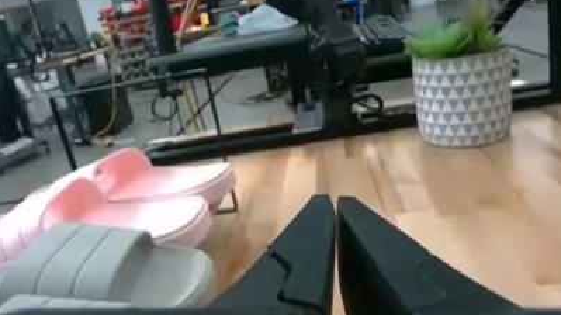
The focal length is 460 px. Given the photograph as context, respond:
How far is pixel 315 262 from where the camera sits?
0.07m

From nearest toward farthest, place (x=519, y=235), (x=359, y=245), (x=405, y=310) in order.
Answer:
(x=405, y=310) < (x=359, y=245) < (x=519, y=235)

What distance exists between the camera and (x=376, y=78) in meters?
0.70

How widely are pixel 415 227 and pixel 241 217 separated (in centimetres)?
16.6

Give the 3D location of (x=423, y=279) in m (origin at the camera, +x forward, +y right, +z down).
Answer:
(0.066, 0.021, 0.017)

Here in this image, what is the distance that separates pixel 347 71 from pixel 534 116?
227 mm

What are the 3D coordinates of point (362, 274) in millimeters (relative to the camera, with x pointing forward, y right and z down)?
(79, 14, 20)

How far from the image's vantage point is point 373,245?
0.256 feet

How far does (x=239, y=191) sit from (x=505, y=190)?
26.2cm

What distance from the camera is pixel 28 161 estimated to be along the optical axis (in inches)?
129.56

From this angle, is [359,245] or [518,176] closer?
[359,245]

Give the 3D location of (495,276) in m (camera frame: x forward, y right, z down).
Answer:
(0.316, 0.150, 0.082)

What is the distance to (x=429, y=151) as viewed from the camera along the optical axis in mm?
490

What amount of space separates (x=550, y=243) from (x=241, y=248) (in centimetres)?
24.4

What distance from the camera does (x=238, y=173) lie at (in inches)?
21.10

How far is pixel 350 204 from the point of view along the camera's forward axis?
0.326ft

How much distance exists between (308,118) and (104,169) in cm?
28.2

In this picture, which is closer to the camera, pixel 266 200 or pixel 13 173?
pixel 266 200

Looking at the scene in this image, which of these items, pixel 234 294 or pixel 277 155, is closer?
pixel 234 294

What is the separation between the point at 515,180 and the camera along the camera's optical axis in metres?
0.41

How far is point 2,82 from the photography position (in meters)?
3.42

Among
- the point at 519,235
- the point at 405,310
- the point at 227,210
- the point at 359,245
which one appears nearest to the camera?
the point at 405,310

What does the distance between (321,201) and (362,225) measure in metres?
0.02
